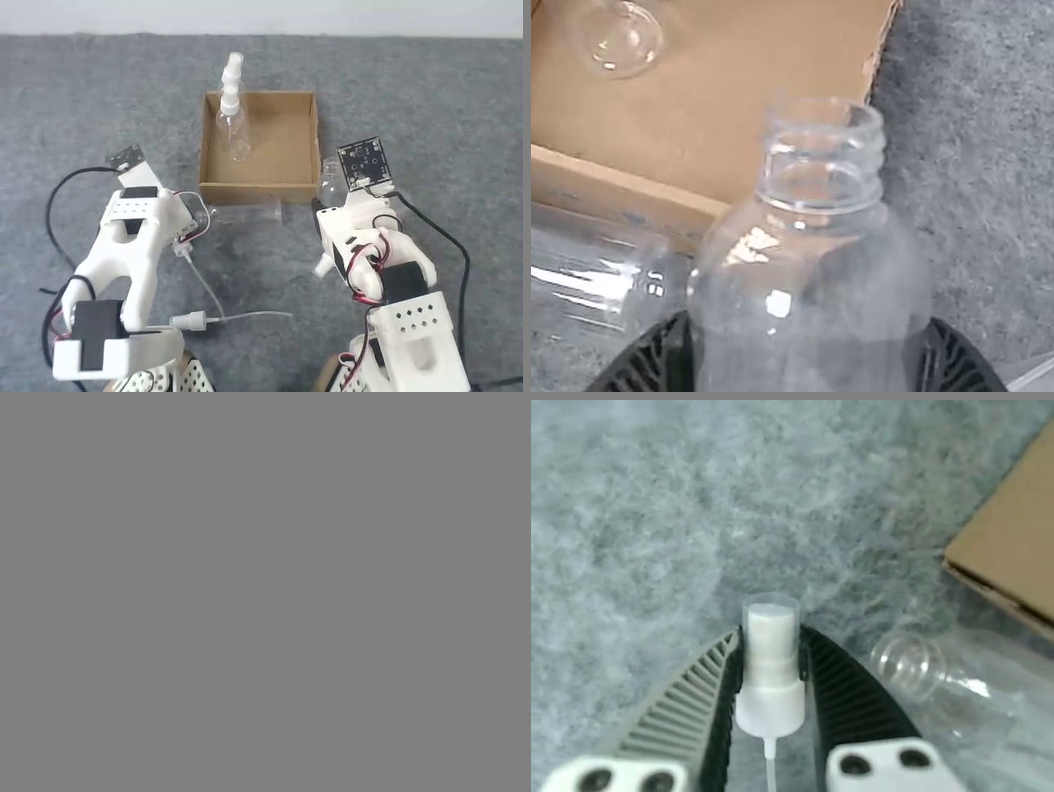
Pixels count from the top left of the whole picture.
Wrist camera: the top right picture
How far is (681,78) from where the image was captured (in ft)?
0.888

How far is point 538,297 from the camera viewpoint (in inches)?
9.19

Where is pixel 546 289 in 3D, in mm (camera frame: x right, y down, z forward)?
(-90, 34, 233)

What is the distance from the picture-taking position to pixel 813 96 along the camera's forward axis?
26.5 centimetres

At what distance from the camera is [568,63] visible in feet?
0.901

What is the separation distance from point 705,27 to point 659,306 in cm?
12.4

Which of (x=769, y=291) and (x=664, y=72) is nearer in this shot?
(x=769, y=291)

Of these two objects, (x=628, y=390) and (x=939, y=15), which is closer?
(x=628, y=390)

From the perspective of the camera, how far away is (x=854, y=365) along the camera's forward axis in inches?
4.80

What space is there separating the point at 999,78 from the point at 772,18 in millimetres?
100

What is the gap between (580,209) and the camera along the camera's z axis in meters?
0.226

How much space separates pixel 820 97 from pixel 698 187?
0.063 metres

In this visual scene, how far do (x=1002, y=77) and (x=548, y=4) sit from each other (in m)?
0.193

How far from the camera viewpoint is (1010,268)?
236mm

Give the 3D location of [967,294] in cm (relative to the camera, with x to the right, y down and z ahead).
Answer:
(6.4, 3.6, 23.3)

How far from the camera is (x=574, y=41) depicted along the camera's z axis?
0.909 feet

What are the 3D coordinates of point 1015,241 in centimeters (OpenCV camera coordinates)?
(8.4, 1.7, 24.0)

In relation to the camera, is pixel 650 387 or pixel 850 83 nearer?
pixel 650 387

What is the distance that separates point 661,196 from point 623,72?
0.099 meters

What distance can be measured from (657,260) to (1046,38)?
189mm

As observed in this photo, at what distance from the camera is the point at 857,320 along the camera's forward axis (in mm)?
121
